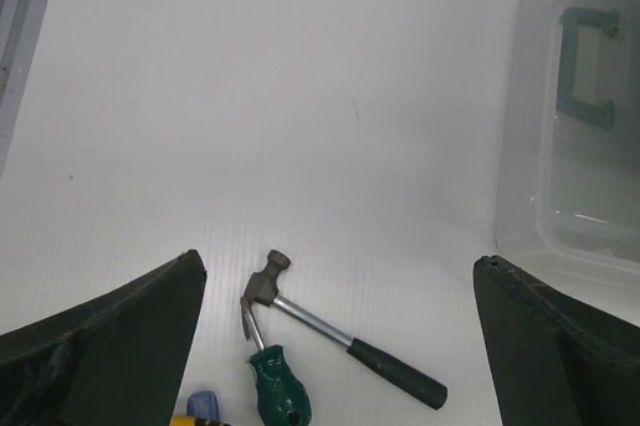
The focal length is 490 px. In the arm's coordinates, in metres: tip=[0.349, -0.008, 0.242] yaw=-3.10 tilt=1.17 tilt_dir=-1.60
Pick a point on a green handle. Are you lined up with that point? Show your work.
Green handle: at (568, 66)
Going straight down, the gripper lands at: (302, 316)
Gap right in the picture: about 0.239 m
Gap up in the picture: about 0.228 m
Picture right, in the arm's axes = (cos(yaw), sin(yaw)) = (cos(-3.10), sin(-3.10)) = (-0.999, -0.042)
Picture up, in the arm's axes = (-sin(yaw), cos(yaw)) = (0.042, -0.999)
Move = gap right * picture right + gap up * picture up = 0.239 * (-0.999, -0.042) + 0.228 * (0.042, -0.999) = (-0.229, -0.238) m
Target = tip + move = (0.349, -0.008) + (-0.229, -0.238) = (0.120, -0.246) m
Length of the move = sqrt((-0.229)^2 + (-0.238)^2) = 0.330 m
Lined up (within 0.02 m)? 0.330 >= 0.02, so no
